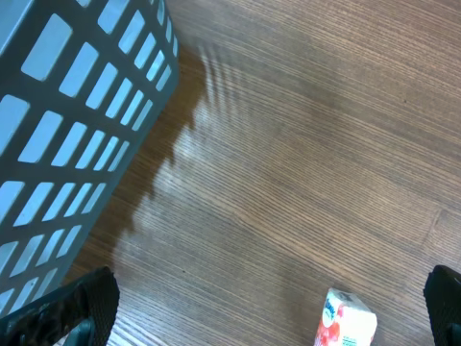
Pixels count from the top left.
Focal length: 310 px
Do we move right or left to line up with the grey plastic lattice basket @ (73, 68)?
left
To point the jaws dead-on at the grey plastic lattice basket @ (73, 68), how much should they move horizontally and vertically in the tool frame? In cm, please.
9.2 to the left / 5.3 up
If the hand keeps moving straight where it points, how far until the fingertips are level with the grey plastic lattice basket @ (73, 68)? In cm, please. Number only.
7.9
